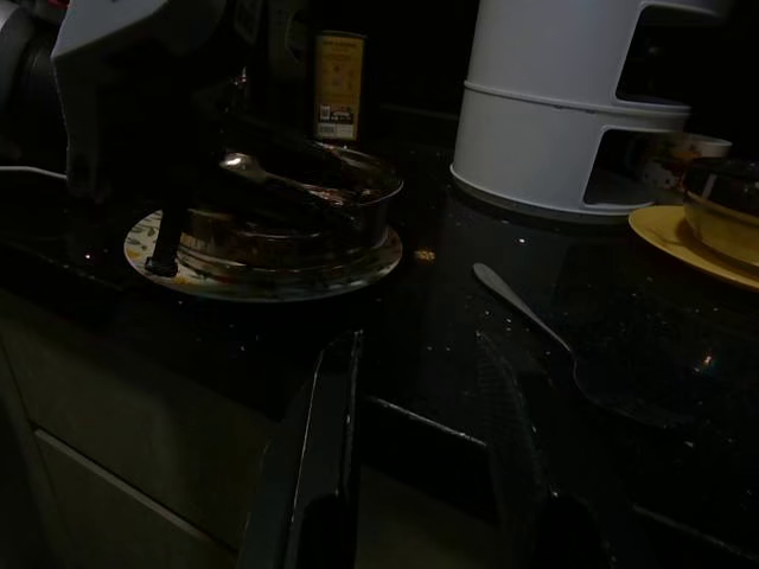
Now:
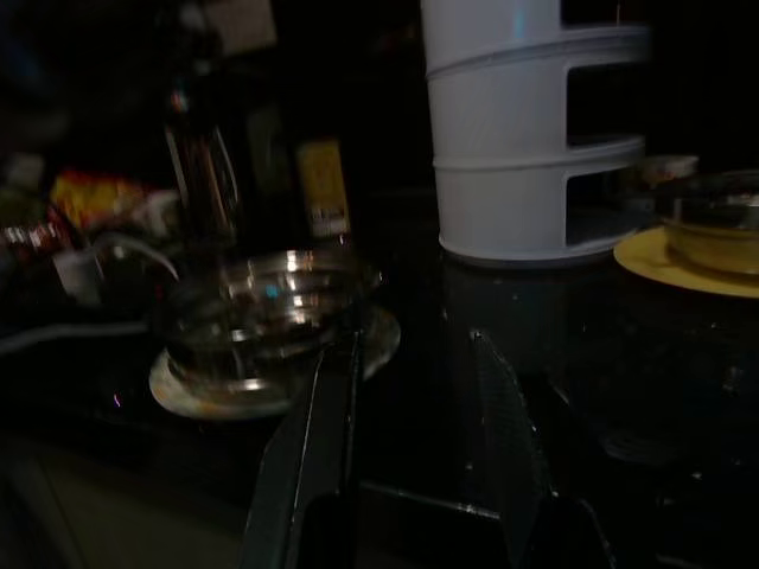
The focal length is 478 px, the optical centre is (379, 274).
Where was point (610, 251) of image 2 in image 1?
[625, 217]
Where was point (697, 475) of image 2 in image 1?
[690, 444]
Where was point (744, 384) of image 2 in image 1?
[741, 370]
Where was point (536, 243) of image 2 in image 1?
[553, 191]
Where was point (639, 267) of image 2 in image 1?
[651, 238]
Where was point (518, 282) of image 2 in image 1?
[526, 227]
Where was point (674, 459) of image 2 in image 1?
[669, 426]
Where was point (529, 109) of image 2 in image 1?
[588, 43]
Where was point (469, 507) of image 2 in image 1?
[462, 432]
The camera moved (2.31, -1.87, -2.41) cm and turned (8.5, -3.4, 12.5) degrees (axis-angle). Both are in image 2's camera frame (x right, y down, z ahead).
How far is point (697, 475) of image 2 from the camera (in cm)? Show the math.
Same point in image 1: (690, 444)
Lens distortion: small
Corrected for the turn = (690, 444) rotated by (-8.5, 3.4, -12.5) degrees = (793, 454)
Disparity in x = 793 − 697 = 96 px
Pixels from centre = 793 − 379 = 414 px
Depth = (focal length × move right − pixels from centre × move ahead) / disparity = (478 × 2.31 − 414 × (-2.41)) / 96 = (1104.18 − (-997.74)) / 96 = 2101.92 / 96 = 21.9 cm
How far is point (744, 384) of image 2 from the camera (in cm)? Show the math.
Same point in image 1: (741, 370)
Lens distortion: small
Corrected for the turn = (741, 370) rotated by (-8.5, 3.4, -12.5) degrees = (821, 361)
Disparity in x = 821 − 744 = 77 px
Pixels from centre = 821 − 379 = 442 px
Depth = (focal length × move right − pixels from centre × move ahead) / disparity = (478 × 2.31 − 442 × (-2.41)) / 77 = (1104.18 − (-1065.22)) / 77 = 2169.4 / 77 = 28.2 cm
